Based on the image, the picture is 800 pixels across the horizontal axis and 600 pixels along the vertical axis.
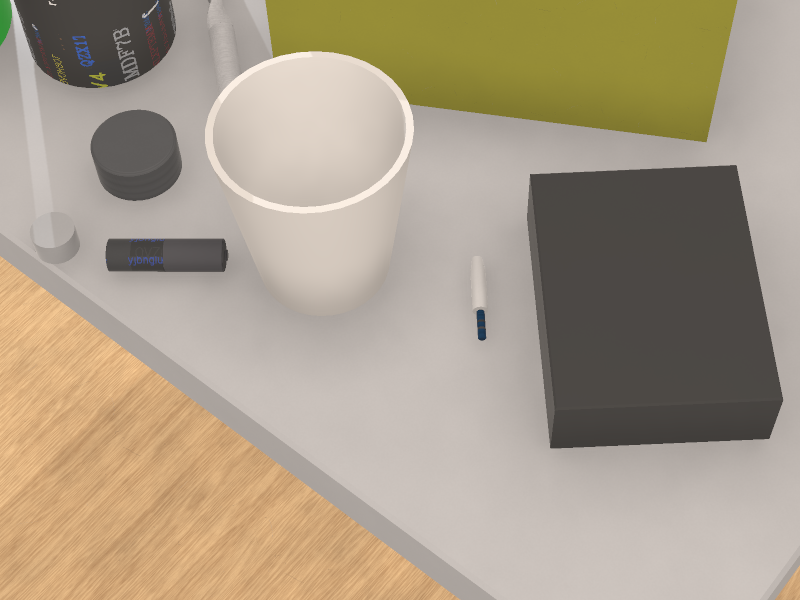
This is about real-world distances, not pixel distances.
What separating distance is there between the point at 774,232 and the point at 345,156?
18.9 centimetres

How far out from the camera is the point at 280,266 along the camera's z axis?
622mm

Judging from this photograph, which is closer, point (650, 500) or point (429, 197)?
point (650, 500)

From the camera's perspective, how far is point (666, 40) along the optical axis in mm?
654

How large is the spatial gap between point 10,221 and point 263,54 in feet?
0.475

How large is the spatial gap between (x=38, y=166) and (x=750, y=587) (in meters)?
0.362

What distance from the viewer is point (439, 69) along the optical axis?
27.39 inches

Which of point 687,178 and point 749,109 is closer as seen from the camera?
point 687,178

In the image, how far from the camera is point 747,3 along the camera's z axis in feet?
2.459

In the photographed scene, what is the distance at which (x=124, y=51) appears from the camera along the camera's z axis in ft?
2.323

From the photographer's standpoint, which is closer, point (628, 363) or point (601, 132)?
point (628, 363)

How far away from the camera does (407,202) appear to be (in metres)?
0.688

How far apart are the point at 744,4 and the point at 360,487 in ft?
1.032

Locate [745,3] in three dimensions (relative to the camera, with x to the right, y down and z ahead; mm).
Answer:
(167, -143, 749)

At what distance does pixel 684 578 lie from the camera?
1.925 ft

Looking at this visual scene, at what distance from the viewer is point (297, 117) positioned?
641 mm

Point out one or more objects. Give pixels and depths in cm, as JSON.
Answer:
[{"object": "battery", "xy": [166, 255], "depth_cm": 66.0}, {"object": "box", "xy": [649, 308], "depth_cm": 61.5}]

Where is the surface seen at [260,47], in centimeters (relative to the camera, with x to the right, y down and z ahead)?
(-6.7, -12.1, 74.2)
